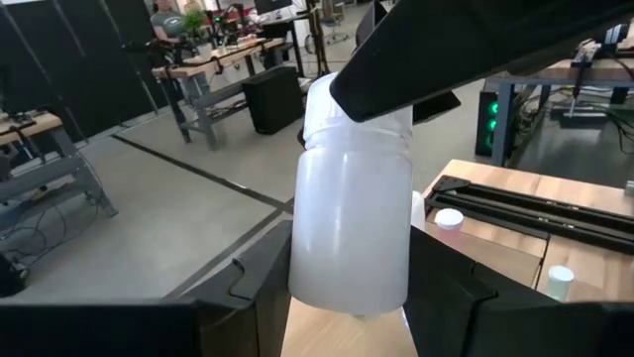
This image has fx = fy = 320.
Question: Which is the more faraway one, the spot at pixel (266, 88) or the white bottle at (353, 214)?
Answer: spot at pixel (266, 88)

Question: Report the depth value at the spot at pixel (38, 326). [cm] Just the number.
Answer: 3.4

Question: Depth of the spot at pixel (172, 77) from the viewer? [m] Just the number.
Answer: 3.052

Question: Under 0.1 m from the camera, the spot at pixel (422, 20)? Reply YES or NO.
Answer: YES

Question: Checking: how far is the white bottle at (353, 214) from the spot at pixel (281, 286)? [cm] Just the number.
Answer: 2.8

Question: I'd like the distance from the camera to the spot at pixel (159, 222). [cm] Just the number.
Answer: 233.6

